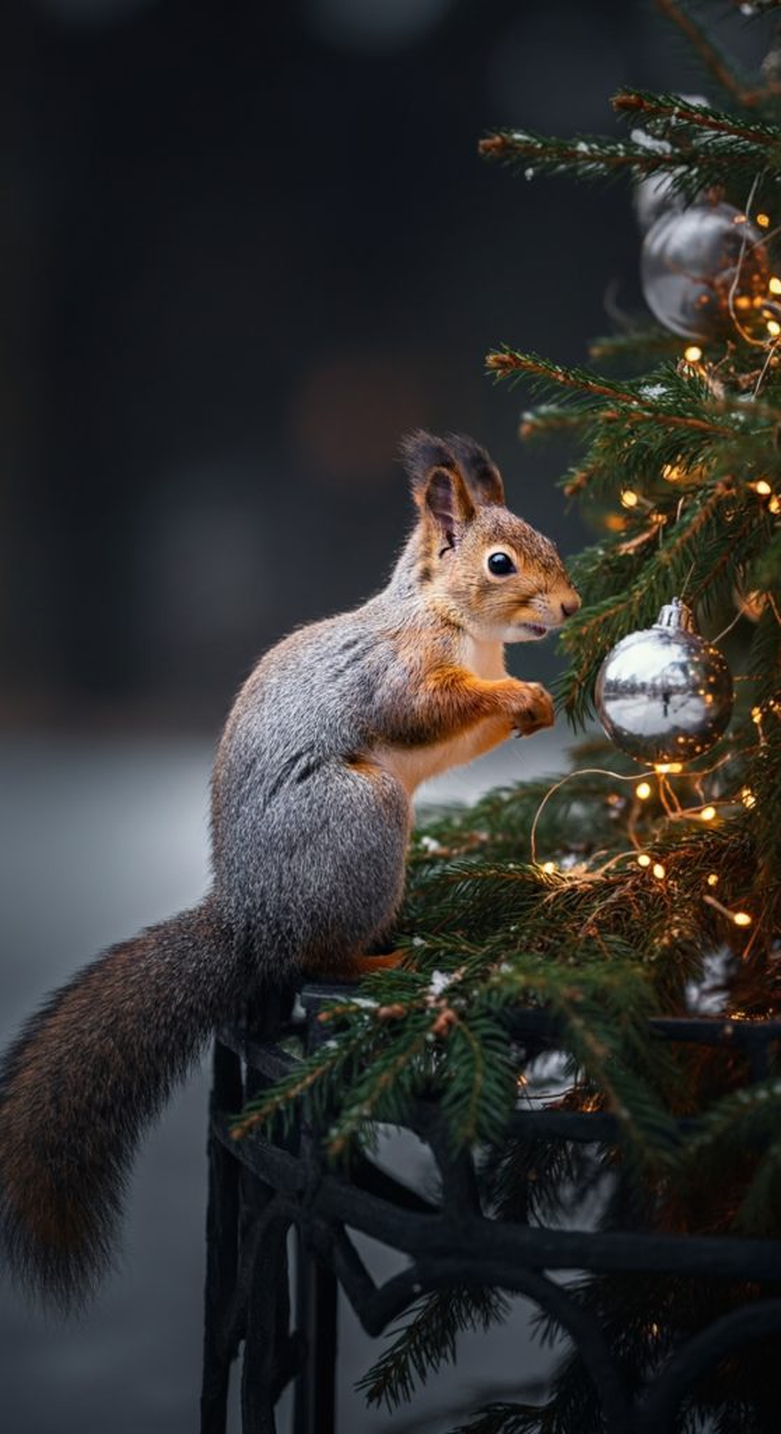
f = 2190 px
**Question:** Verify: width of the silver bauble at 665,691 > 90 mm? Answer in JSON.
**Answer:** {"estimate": false}

